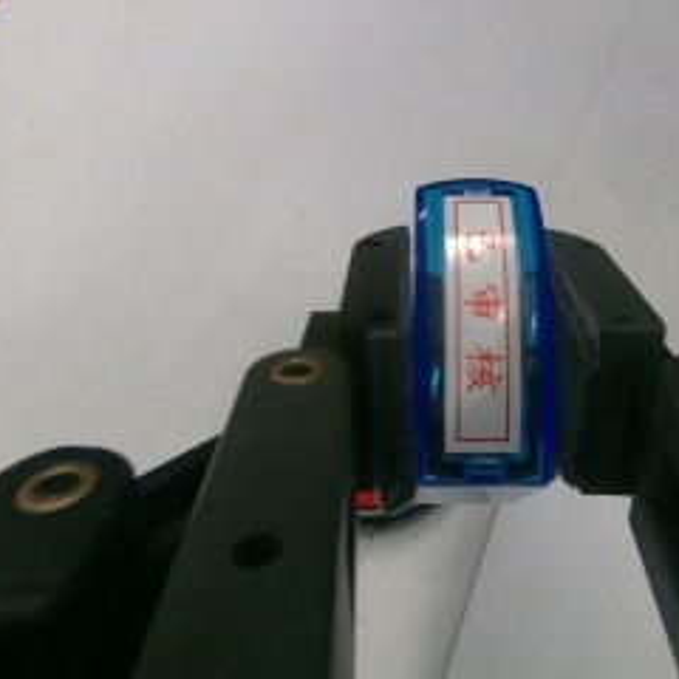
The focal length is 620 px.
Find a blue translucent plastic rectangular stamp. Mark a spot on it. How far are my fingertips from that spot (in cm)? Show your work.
Where the fingertips would meet: pixel (457, 313), depth ≈ 10.8 cm
Blue translucent plastic rectangular stamp: pixel (482, 264), depth ≈ 10.3 cm
Ahead = object depth - fingertip depth = 10.3 - 10.8 = -0.5 cm
Right of the fingertips ≈ 0.4 cm
Down from the fingertips ≈ -0.8 cm
Distance = sqrt(ahead^2 + right^2 + down^2) = sqrt((-0.5)^2 + 0.4^2 + (-0.8)^2) = 1.0 cm
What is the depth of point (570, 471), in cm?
9.4
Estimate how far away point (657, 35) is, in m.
0.333
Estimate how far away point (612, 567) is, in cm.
19.4
